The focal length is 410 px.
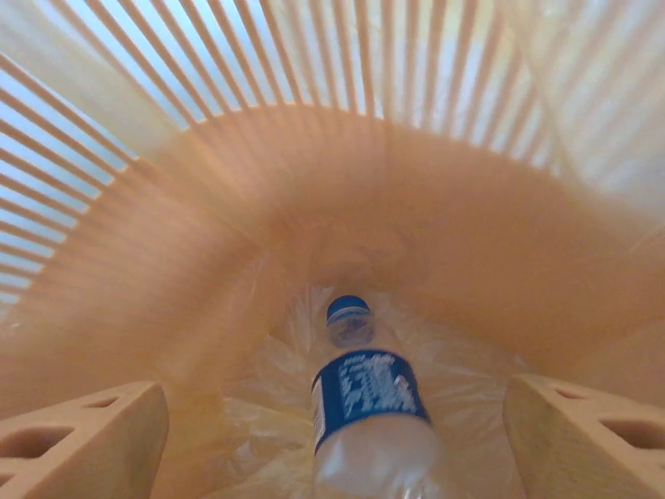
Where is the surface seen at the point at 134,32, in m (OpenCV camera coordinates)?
(-0.047, -0.052, 0.097)

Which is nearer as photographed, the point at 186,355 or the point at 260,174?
the point at 260,174

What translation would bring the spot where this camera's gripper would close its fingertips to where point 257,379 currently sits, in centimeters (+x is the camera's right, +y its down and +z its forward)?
(-4.1, 4.2, 13.7)

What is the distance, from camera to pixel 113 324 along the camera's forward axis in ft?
0.509

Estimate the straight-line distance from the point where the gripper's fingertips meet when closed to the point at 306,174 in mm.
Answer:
88

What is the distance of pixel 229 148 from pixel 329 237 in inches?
2.79

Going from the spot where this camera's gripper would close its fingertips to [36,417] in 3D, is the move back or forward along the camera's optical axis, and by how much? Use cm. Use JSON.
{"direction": "back", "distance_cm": 1.9}

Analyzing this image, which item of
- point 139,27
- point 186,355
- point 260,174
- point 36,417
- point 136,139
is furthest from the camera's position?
point 186,355

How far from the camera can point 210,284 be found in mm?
188

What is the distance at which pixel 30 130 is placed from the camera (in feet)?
0.346

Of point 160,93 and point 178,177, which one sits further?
point 178,177

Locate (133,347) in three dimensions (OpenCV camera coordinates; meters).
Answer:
(-0.081, 0.042, 0.168)

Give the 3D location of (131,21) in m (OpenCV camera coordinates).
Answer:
(-0.047, -0.053, 0.095)

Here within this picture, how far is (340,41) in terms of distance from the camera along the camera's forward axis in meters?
0.091

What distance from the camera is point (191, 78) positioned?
11.3 centimetres

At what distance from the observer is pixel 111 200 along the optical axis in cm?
13.2

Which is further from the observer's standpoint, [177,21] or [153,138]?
[153,138]

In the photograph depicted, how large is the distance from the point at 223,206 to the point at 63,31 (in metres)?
0.081

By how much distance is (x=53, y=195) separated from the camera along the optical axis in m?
0.119

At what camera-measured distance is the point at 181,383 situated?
20.1cm

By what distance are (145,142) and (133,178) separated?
0.014 m

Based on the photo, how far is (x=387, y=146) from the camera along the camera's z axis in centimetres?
12.3

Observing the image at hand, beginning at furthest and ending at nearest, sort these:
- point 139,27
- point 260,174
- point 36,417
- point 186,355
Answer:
point 186,355 > point 260,174 > point 139,27 > point 36,417

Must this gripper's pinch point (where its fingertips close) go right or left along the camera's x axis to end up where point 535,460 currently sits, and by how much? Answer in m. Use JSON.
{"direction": "right", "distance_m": 0.040}

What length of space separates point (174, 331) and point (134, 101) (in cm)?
10.7

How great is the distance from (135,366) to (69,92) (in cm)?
11.5

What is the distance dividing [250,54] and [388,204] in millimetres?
74
